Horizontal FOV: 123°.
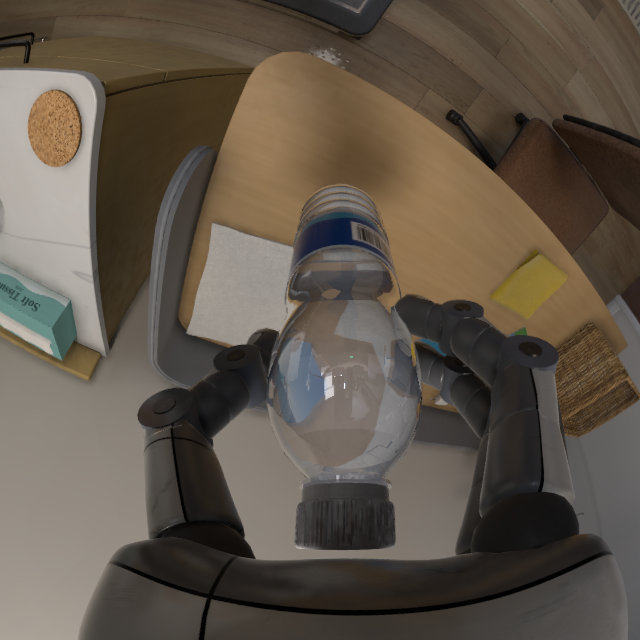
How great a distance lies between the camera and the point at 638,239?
3.444 ft

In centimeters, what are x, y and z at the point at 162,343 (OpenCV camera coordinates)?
(-30.5, 4.6, 52.0)

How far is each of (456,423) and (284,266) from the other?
783 mm

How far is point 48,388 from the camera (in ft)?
1.374

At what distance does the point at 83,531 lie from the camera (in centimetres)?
30.7

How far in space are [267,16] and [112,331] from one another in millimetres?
1085

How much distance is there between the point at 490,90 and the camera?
74.5 centimetres

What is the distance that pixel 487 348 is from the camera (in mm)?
76

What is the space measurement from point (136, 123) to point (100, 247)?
0.200m

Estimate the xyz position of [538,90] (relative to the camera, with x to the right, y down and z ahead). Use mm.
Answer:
(858, -901, 687)

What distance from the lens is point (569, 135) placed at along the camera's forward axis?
417 mm

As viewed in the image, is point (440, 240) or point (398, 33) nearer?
point (440, 240)

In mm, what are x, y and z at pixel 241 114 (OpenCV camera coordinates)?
(-102, -267, 313)

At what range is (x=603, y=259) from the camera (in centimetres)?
121.2

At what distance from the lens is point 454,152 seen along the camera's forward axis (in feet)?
1.105

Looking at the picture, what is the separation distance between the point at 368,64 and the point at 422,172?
77.2 cm

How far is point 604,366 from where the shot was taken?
18.98 inches

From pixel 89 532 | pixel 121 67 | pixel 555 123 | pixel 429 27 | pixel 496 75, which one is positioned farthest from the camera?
pixel 496 75

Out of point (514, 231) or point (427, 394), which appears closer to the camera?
point (514, 231)

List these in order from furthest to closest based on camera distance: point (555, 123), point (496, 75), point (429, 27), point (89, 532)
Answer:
point (496, 75)
point (429, 27)
point (555, 123)
point (89, 532)

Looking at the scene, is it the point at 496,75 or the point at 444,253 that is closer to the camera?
the point at 444,253

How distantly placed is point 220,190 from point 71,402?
505 mm

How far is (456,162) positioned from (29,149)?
58.3 centimetres
